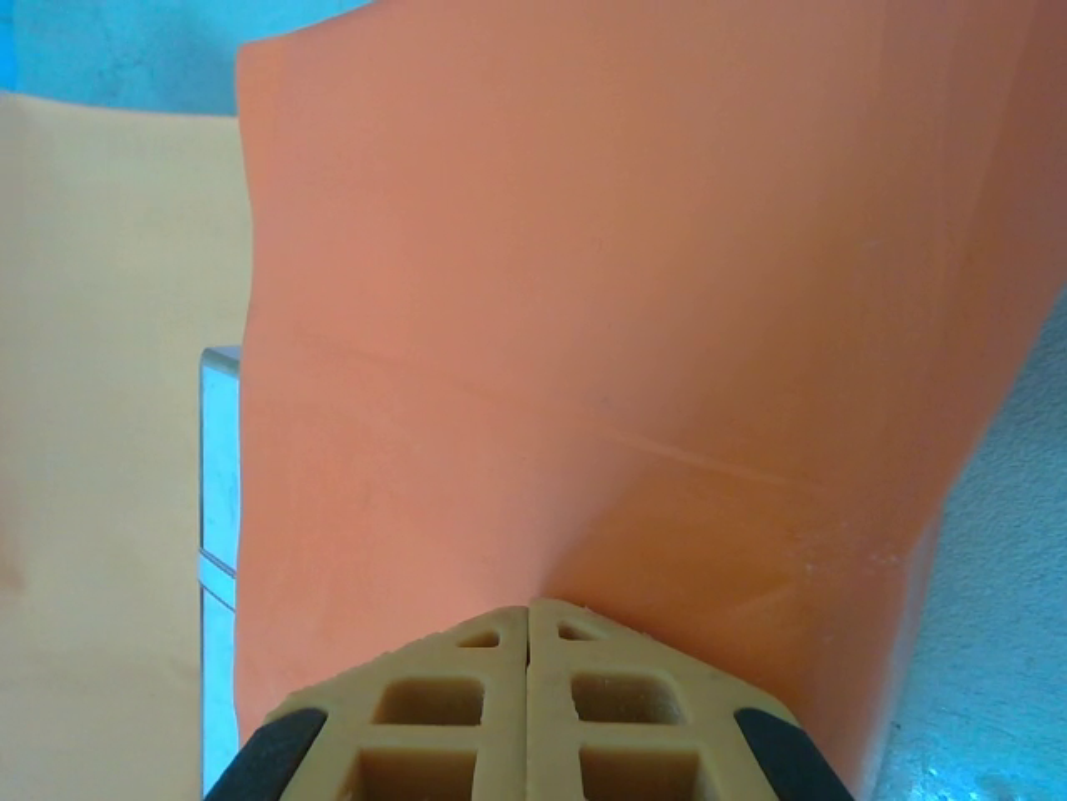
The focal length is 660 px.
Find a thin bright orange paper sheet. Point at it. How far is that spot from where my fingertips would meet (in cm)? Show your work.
Where the fingertips would meet: at (534, 633), depth ≈ 9.4 cm
Thin bright orange paper sheet: at (654, 301), depth ≈ 8.7 cm
Ahead = object depth − fingertip depth = 8.7 − 9.4 = -0.7 cm
Right of the fingertips ≈ 1.6 cm
Down from the fingertips ≈ -4.6 cm
Distance = √(ahead² + right² + down²) = √((-0.7)² + 1.6² + (-4.6)²) = 4.9 cm
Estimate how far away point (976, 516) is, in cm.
11.7
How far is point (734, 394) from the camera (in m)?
0.083
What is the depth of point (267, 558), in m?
0.143
